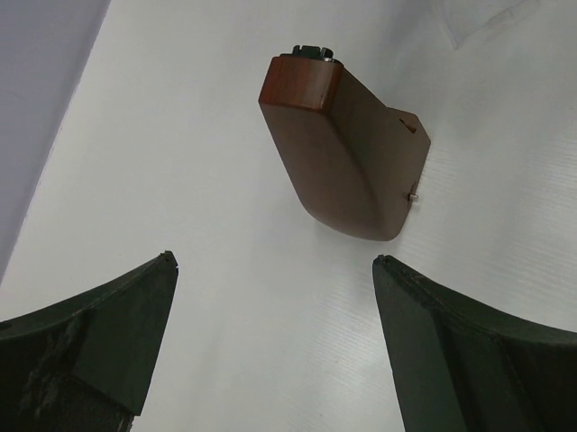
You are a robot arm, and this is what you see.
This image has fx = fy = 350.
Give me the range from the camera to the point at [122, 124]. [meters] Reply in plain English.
The range from the camera to the point at [122, 124] is 0.482 meters.
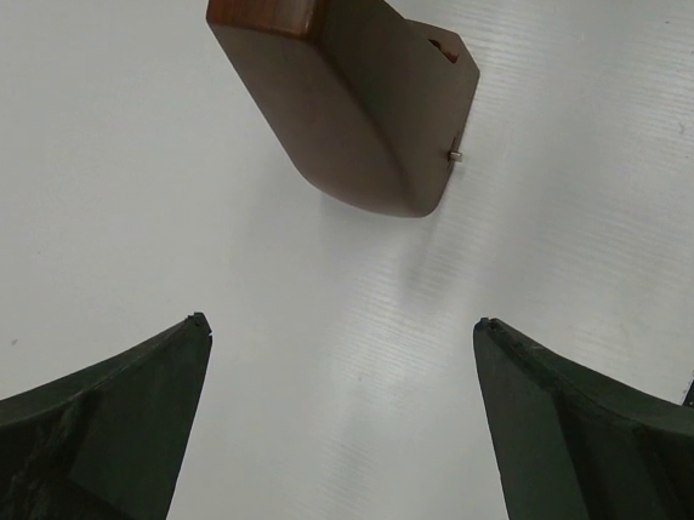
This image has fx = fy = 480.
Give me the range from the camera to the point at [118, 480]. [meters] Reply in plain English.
The range from the camera to the point at [118, 480] is 0.094 meters.
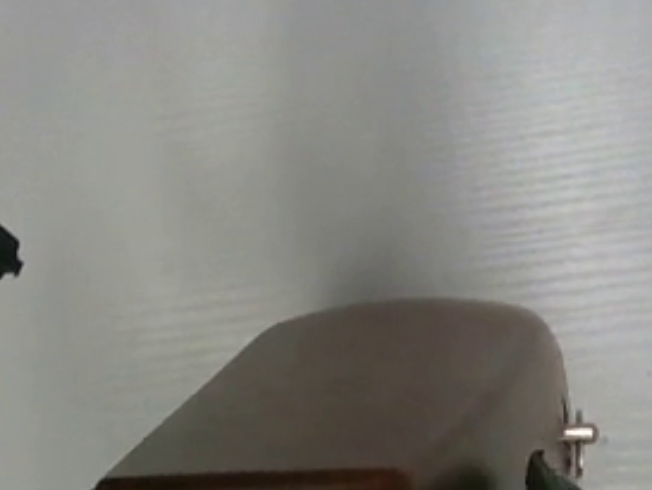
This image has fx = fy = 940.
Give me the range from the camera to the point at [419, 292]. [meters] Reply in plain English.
The range from the camera to the point at [419, 292] is 0.301 meters.
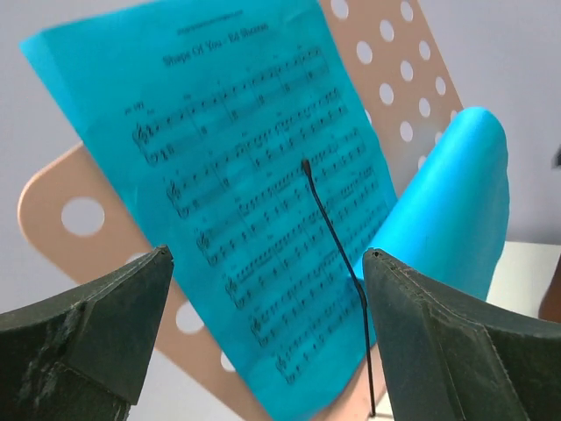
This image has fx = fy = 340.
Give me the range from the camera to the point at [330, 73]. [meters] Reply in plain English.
The range from the camera to the point at [330, 73] is 0.282 meters.
